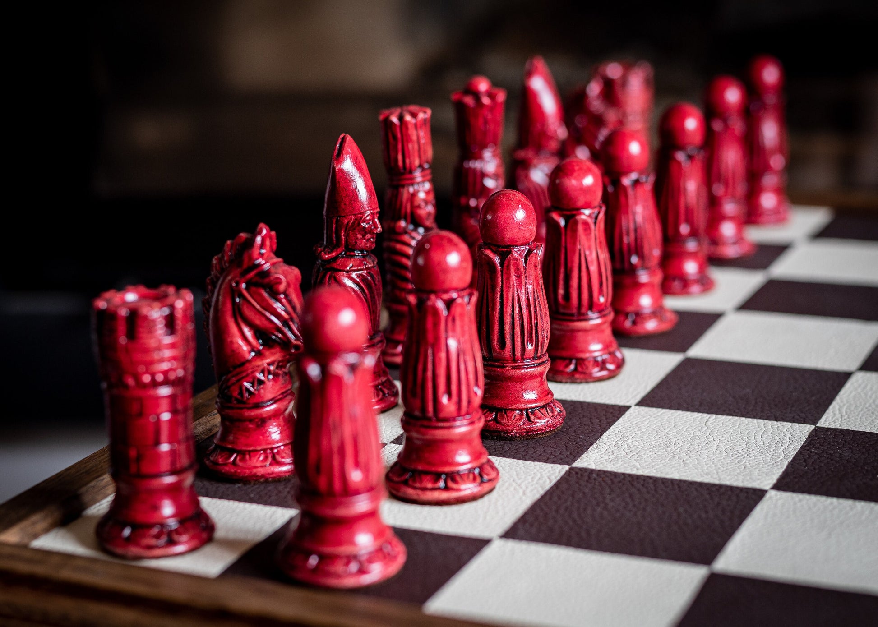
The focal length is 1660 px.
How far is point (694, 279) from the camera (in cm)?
60.4
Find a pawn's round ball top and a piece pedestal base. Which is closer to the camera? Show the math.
Pawn's round ball top: at (334, 320), depth ≈ 36.7 cm
Piece pedestal base: at (441, 462), depth ≈ 41.8 cm
Comparison: 36.7 < 41.8
Closer to the camera: pawn's round ball top
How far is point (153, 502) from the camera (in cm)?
39.1
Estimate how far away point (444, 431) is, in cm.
41.3
